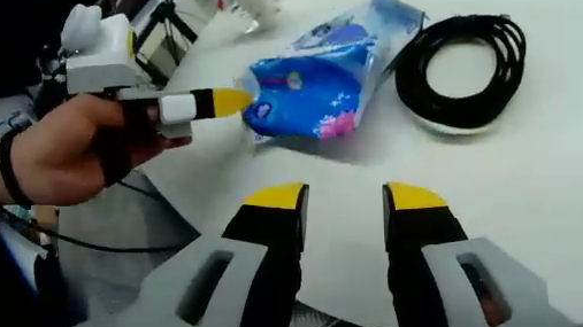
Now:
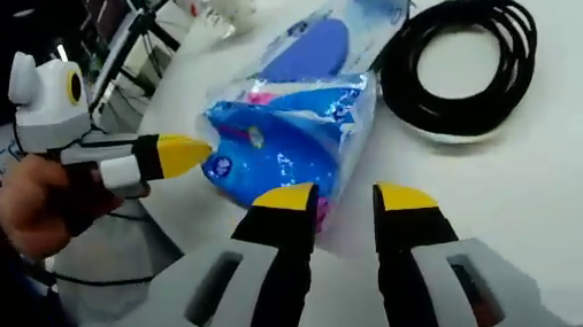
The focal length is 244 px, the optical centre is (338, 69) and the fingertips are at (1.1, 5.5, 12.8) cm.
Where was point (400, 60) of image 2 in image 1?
[412, 63]
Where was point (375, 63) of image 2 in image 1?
[391, 65]
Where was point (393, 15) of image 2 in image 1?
[409, 25]
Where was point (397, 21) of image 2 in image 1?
[412, 30]
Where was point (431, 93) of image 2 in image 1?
[437, 92]
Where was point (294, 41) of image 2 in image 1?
[319, 41]
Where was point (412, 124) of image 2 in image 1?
[419, 115]
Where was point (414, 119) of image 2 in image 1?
[421, 111]
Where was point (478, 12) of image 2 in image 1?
[481, 28]
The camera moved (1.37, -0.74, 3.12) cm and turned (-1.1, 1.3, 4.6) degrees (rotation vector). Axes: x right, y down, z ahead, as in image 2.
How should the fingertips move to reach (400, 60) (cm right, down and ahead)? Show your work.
Same point in image 1: (412, 63)
Lens distortion: small
With the camera's turn undone = (412, 63) rotated by (1.1, -1.3, -4.6) degrees = (405, 53)
Disparity in y = 53 - 60 = -7 px, too small to triangulate
Estimated depth: about 17.3 cm
Right of the camera = (x - centre x) * depth / focal length = (400 - 338) * 17.3 / 244 = 4.4 cm
Down from the camera = (y - centre y) * depth / focal length = (60 - 69) * 17.3 / 244 = -0.6 cm
From the fingertips = (right, down, depth) - fingertips = (4.4, -0.6, 17.3) - (1.1, 5.5, 12.8) = (3.3, -6.1, 4.5) cm
If I closed now, would that point be between the fingertips? no
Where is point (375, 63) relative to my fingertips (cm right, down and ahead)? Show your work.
Same point in image 1: (391, 65)
Lens distortion: small
With the camera's turn undone = (391, 65) rotated by (1.1, -1.3, -4.6) degrees = (385, 56)
Disparity in x = 385 - 375 = 10 px
Pixels from centre = 385 - 338 = 47 px
Depth = (focal length * move right - pixels from centre * move ahead) / disparity = (244 * 1.37 - 47 * 3.12) / 10 = (334.28 - 146.64) / 10 = 187.64 / 10 = 18.8 cm
Right of the camera = (x - centre x) * depth / focal length = (375 - 338) * 18.8 / 244 = 2.9 cm
Down from the camera = (y - centre y) * depth / focal length = (63 - 69) * 18.8 / 244 = -0.5 cm
From the fingertips = (right, down, depth) - fingertips = (2.9, -0.5, 18.8) - (1.1, 5.5, 12.8) = (1.8, -6.0, 6.0) cm
If I closed now, would that point be between the fingertips? no
